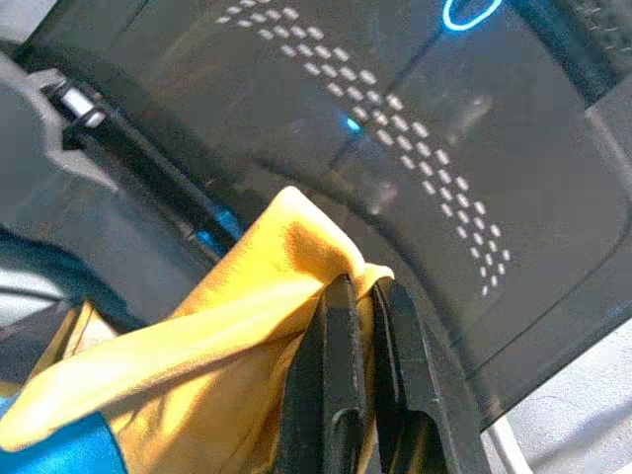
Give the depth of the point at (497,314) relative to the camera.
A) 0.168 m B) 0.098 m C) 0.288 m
C
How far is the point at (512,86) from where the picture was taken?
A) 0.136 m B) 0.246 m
B
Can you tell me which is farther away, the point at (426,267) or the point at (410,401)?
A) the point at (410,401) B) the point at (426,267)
B
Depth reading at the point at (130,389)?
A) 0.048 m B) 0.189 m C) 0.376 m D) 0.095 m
D
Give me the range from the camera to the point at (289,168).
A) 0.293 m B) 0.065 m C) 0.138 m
A
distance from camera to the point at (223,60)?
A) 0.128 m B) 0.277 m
B
